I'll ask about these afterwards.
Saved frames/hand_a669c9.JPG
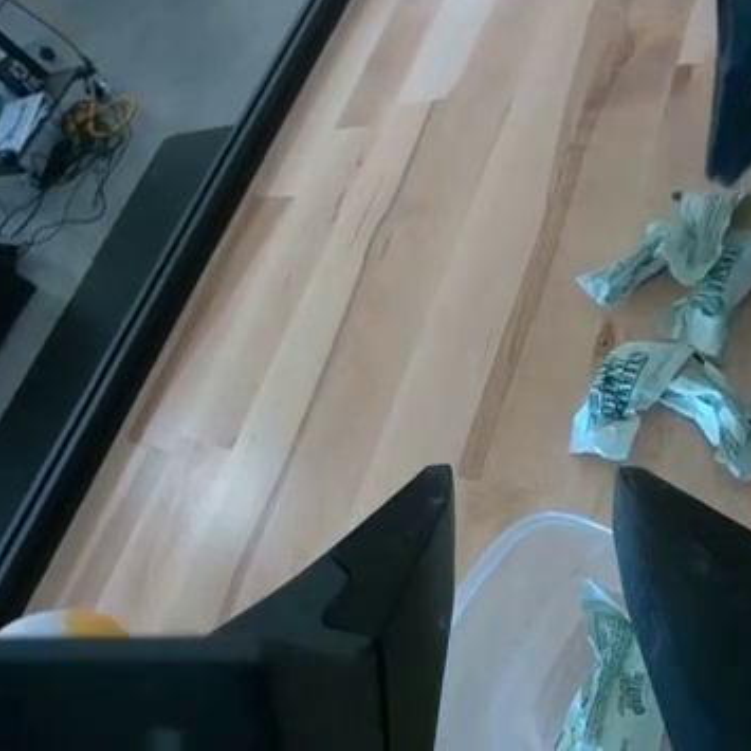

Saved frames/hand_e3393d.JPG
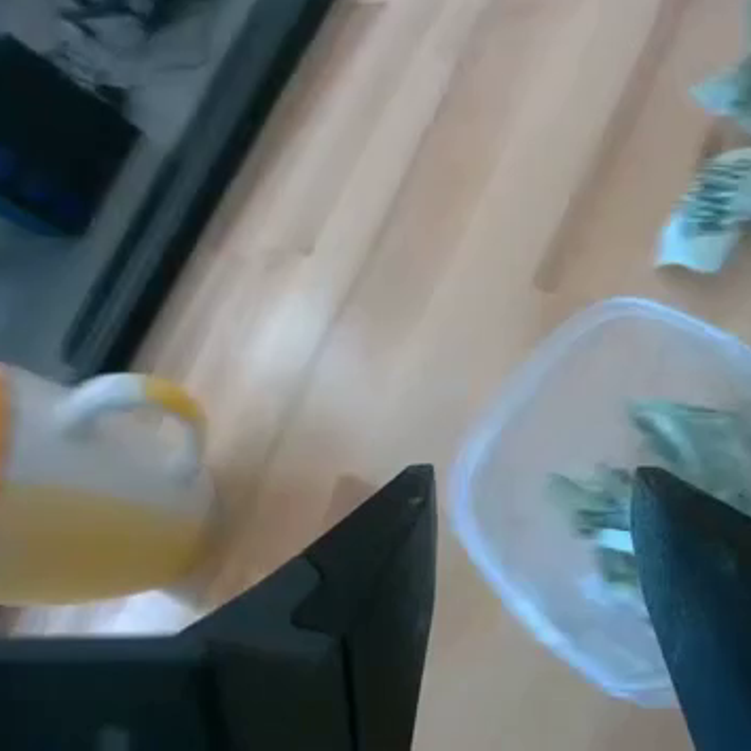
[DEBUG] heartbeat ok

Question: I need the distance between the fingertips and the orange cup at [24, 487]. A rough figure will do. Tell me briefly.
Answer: Around 20cm to the orange cup at [24, 487].

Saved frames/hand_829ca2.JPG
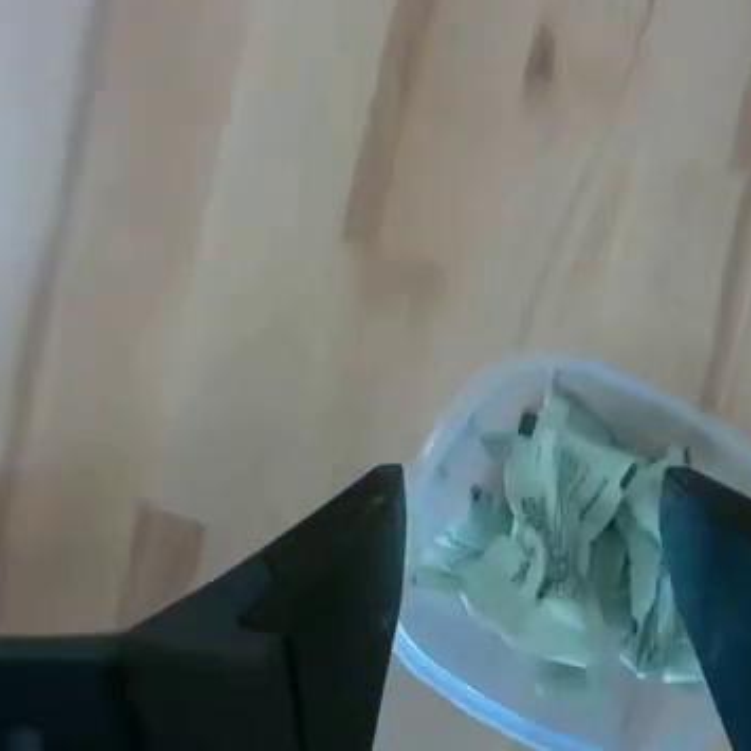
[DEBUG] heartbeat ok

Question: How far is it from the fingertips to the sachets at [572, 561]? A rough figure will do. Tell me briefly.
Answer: Around 5cm to the sachets at [572, 561].

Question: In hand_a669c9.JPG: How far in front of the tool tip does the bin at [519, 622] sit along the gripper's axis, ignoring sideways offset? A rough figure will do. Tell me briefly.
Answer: 10cm or so.

